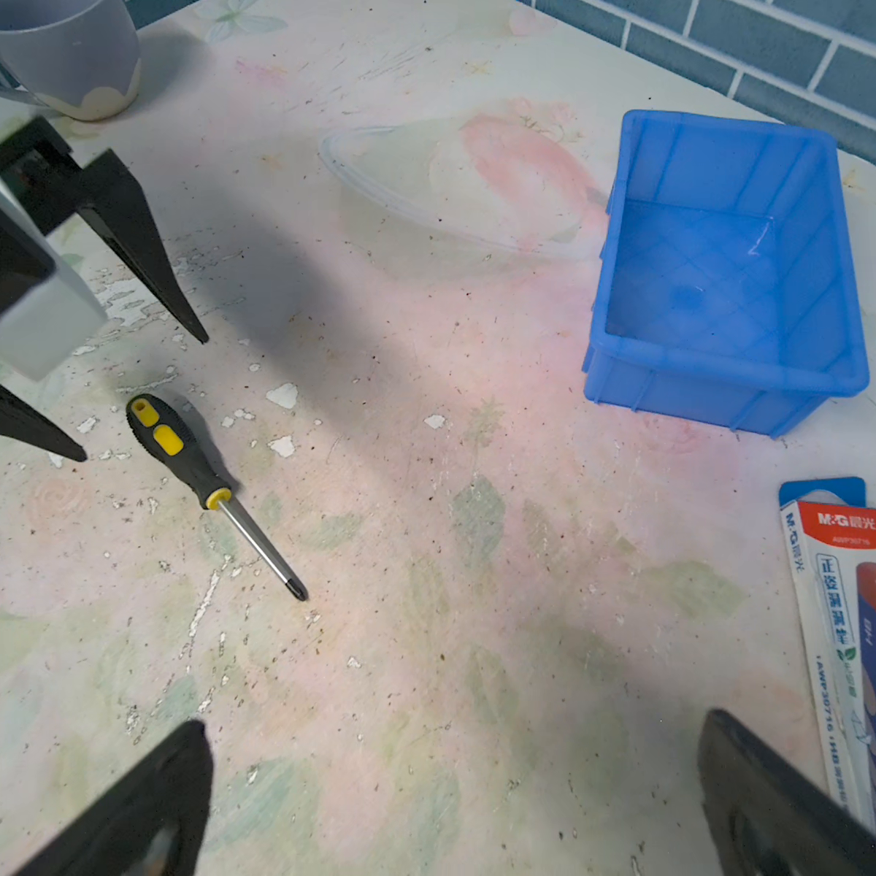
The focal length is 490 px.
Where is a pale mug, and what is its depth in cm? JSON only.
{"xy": [66, 44], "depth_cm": 39.5}
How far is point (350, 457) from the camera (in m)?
0.301
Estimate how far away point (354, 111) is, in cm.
45.4
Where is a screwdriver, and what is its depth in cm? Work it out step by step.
Location: (154, 421)
Opposite edges: (133, 397), (269, 566)
Size in the image = √((269 - 133)² + (566 - 397)²) = 217 px
Real size ≈ 12.9 cm
Depth = focal length × real size / size in the image = 490 × 12.9 / 217 = 29.1 cm
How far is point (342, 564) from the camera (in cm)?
27.2
